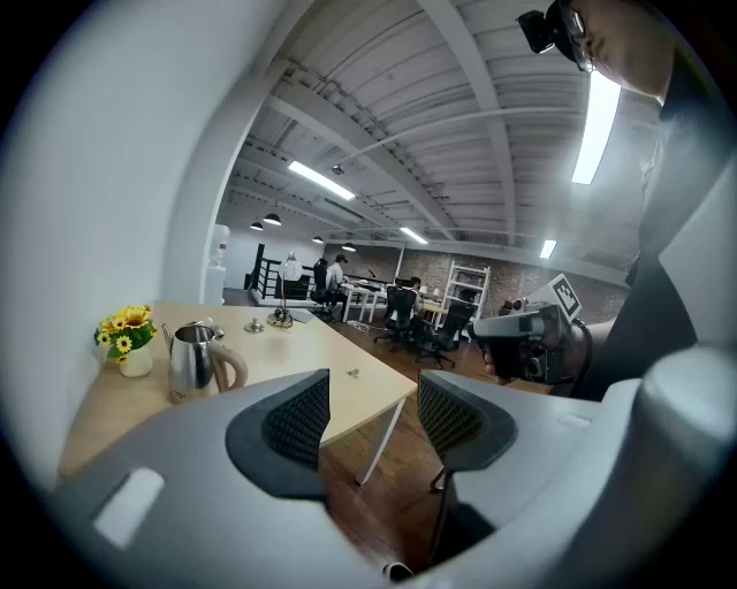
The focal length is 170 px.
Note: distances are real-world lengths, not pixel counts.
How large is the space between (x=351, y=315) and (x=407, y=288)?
6.289 ft

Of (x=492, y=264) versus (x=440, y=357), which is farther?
(x=492, y=264)

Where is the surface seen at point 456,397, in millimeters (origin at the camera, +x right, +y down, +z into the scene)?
(35, 44, 61)

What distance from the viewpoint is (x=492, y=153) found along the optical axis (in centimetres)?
157.3

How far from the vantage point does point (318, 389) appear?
0.08 metres

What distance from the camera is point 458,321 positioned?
7.354 ft

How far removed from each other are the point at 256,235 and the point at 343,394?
5878 millimetres

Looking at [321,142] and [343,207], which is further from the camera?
[343,207]

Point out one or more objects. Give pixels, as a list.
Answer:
- teapot (197,358)

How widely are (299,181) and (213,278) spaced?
2730 millimetres

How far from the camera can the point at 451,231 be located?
14.165 feet

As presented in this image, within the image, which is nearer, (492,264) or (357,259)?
(492,264)

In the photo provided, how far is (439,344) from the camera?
2375mm

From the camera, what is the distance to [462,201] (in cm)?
301.4

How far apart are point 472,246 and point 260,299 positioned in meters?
5.56

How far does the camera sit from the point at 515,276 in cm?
384.2

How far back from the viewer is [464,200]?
9.639 feet

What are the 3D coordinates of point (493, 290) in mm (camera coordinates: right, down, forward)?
(3322, -13, 4167)
